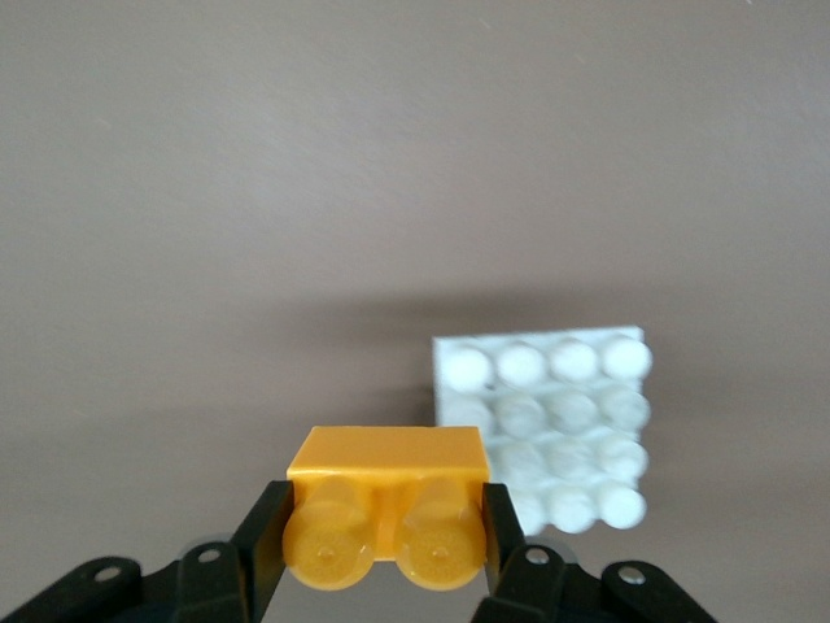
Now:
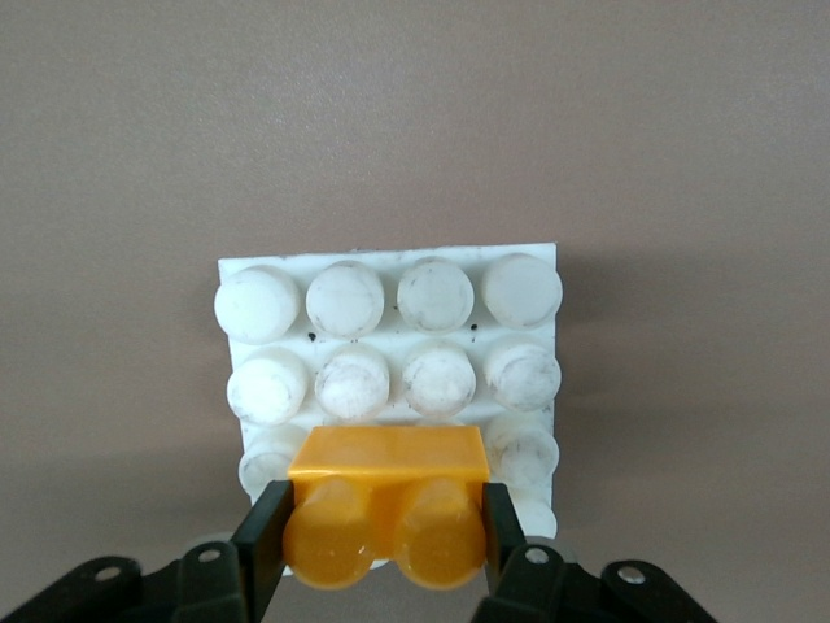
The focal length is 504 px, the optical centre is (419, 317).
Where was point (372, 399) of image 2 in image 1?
[536, 426]
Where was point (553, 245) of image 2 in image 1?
[638, 329]
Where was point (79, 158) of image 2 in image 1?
[353, 279]
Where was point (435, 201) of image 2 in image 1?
[567, 302]
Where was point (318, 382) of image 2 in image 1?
[503, 416]
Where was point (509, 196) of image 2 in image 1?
[611, 299]
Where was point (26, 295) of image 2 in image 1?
[310, 363]
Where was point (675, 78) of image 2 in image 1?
[710, 229]
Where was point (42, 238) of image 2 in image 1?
[324, 327]
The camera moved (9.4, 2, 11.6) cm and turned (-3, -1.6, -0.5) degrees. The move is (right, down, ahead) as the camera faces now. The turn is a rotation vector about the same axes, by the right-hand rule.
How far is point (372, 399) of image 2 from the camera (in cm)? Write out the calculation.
Match in image 1: (536, 426)
Lens distortion: small
Corrected for the turn = (536, 426) rotated by (3, 1.6, 0.5) degrees = (549, 400)
Shift in x = 549 − 372 = 177 px
Pixels from centre = 549 − 419 = 130 px
Depth = (focal length × move right − pixels from centre × move ahead) / shift = (504 × 9.4 − 130 × 11.6) / 177 = (4737.6 − 1508) / 177 = 3229.6 / 177 = 18.2 cm
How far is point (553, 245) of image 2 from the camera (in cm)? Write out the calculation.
Match in image 1: (638, 329)
Lens distortion: small
Corrected for the turn = (638, 329) rotated by (3, 1.6, 0.5) degrees = (655, 305)
Shift in x = 655 − 553 = 102 px
Pixels from centre = 655 − 419 = 236 px
Depth = (focal length × move right − pixels from centre × move ahead) / shift = (504 × 9.4 − 236 × 11.6) / 102 = (4737.6 − 2737.6) / 102 = 2000 / 102 = 19.6 cm
